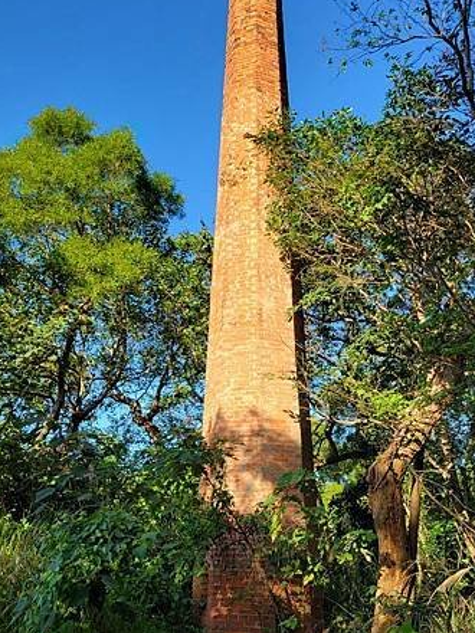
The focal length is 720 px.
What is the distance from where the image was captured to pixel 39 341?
11.5 meters

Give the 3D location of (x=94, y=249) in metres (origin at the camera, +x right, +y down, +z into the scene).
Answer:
(-2.45, -1.15, 12.54)

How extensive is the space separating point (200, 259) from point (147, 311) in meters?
1.49

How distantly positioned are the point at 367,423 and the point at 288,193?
2947mm

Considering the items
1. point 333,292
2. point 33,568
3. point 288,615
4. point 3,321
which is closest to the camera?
point 33,568

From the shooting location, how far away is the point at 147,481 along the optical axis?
5280mm

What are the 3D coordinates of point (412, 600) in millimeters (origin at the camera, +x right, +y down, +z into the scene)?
(1383, 2249, 5639)

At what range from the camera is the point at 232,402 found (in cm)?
799

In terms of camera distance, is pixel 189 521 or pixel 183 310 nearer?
pixel 189 521

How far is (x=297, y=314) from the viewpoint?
8.80 metres

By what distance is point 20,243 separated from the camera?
43.3 ft

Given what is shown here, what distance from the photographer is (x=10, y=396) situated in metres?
11.2

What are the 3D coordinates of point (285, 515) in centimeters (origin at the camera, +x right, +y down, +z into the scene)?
(48, 198, 716)

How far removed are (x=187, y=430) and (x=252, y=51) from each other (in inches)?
217

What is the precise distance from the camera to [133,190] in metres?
14.0

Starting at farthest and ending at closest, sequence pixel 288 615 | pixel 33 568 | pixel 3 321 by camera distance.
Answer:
pixel 3 321 > pixel 288 615 > pixel 33 568

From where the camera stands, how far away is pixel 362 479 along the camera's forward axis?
9.32 m

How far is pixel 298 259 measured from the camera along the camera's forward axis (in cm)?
875

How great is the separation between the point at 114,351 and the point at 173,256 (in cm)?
230

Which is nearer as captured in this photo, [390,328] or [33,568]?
[33,568]

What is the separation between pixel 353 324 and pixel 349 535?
3.32 metres

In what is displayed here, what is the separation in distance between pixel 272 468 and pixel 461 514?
2007mm

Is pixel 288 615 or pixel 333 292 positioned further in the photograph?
pixel 333 292
